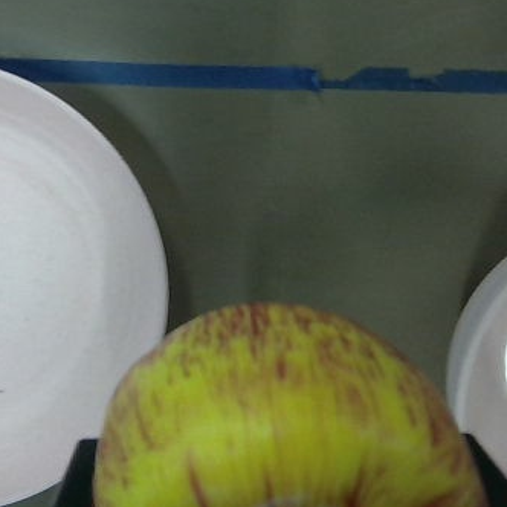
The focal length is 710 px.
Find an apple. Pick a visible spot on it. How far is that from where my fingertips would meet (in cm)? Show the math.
Where the fingertips would meet: at (272, 466), depth ≈ 16.0 cm
Apple: at (277, 446), depth ≈ 12.0 cm
Ahead = object depth - fingertip depth = 12.0 - 16.0 = -4.0 cm
Right of the fingertips ≈ -0.2 cm
Down from the fingertips ≈ -1.8 cm
Total distance = sqrt(ahead^2 + right^2 + down^2) = sqrt((-4.0)^2 + (-0.2)^2 + (-1.8)^2) = 4.4 cm
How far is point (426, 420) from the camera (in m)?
0.128
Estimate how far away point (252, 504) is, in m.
0.117
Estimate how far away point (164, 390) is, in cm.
13.1
